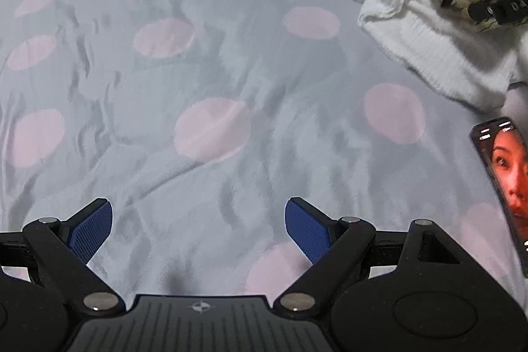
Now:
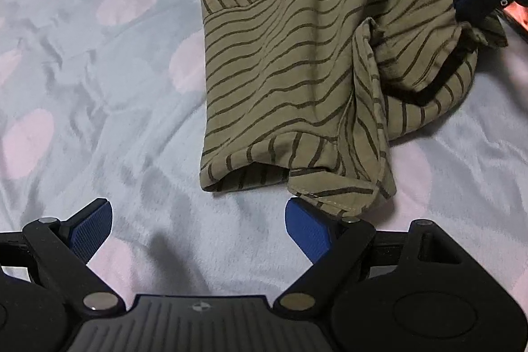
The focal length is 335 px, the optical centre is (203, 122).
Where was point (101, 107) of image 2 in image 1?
[108, 133]
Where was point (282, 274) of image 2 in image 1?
hidden
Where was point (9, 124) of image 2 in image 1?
[26, 111]
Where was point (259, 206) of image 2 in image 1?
[201, 273]
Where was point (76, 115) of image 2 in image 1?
[85, 131]
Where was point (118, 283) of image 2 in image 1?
hidden
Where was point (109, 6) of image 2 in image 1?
[148, 32]
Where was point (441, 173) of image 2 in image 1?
hidden
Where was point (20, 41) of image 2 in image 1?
[59, 30]
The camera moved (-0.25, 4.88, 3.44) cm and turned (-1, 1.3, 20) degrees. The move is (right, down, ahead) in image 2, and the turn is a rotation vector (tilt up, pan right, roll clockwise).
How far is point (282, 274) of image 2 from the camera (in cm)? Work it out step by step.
In image 1: hidden, so can't triangulate
Estimated depth ~ 16.0 cm
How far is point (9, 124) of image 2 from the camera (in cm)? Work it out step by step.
In image 1: (26, 111)
Lens distortion: too large to triangulate
Estimated depth ~ 29.0 cm
